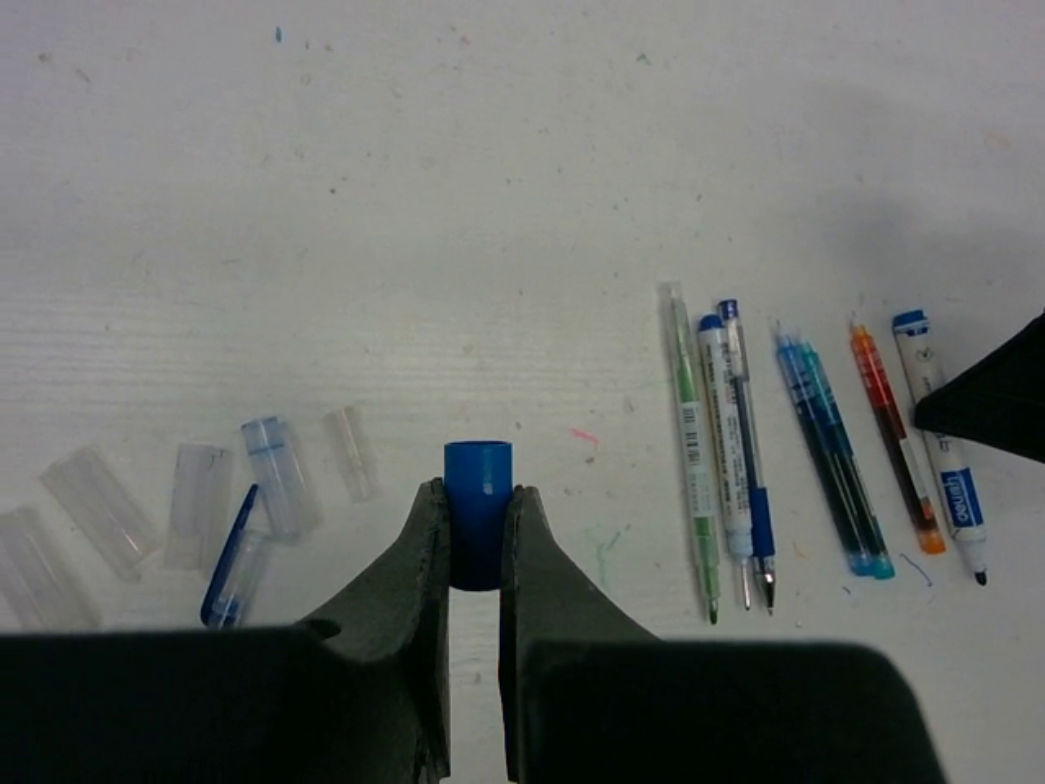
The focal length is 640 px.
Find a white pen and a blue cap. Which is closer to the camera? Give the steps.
White pen: pixel (923, 368), depth: about 31.7 cm
Blue cap: pixel (477, 466), depth: about 13.3 cm
Depths: 13.3 < 31.7
Closer to the camera: blue cap
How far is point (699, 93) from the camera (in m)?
0.301
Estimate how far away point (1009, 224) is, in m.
0.359
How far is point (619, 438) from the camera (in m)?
0.264
